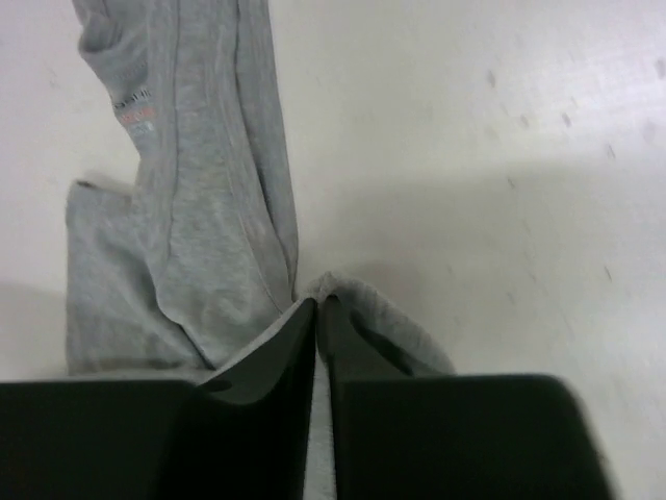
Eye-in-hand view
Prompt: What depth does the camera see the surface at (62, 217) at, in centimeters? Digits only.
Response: 28.6

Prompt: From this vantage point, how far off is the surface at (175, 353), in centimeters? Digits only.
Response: 25.0

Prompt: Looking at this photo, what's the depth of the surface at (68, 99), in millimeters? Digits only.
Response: 258

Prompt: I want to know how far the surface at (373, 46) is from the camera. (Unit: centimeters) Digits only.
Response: 17.1

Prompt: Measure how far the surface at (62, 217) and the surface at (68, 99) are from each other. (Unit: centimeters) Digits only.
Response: 8.1

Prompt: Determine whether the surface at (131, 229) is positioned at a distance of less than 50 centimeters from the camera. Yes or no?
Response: yes

